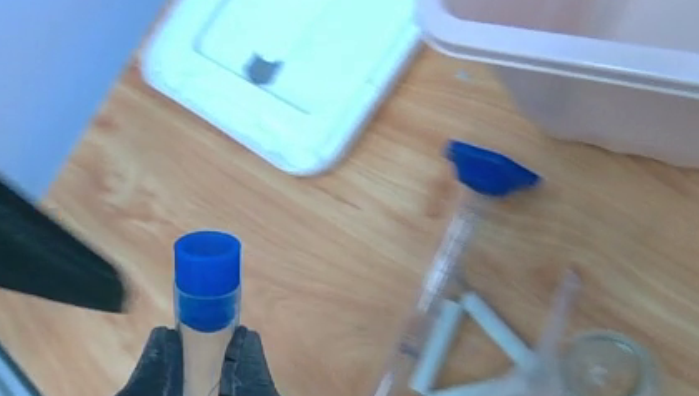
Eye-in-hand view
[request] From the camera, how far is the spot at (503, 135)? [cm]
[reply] 44.7 centimetres
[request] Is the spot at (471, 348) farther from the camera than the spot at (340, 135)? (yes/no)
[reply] no
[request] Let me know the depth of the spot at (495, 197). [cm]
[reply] 43.3 centimetres
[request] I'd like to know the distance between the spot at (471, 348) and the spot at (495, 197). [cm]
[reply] 9.0 centimetres
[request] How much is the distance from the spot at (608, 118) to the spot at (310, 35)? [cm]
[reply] 24.6 centimetres
